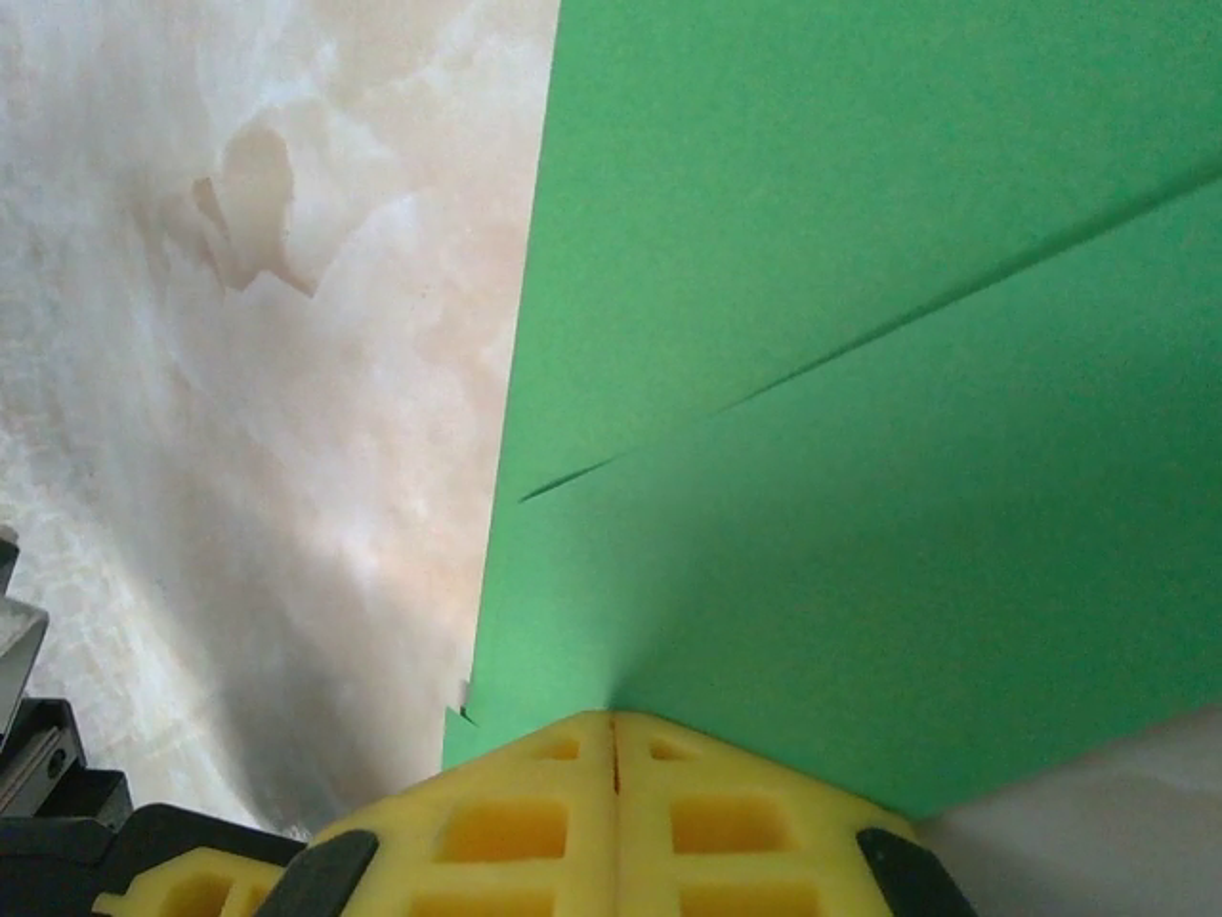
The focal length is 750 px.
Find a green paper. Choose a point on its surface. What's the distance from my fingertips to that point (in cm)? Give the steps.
Where the fingertips would meet: at (616, 750), depth ≈ 9.3 cm
Green paper: at (919, 574), depth ≈ 6.3 cm
Forward = object depth − fingertip depth = 6.3 − 9.3 = -3.0 cm
Right of the fingertips ≈ 2.5 cm
Down from the fingertips ≈ -2.6 cm
Total distance = √(forward² + right² + down²) = √((-3.0)² + 2.5² + (-2.6)²) = 4.7 cm
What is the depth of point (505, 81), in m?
0.08
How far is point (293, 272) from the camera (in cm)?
12.4
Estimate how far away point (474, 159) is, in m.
0.09
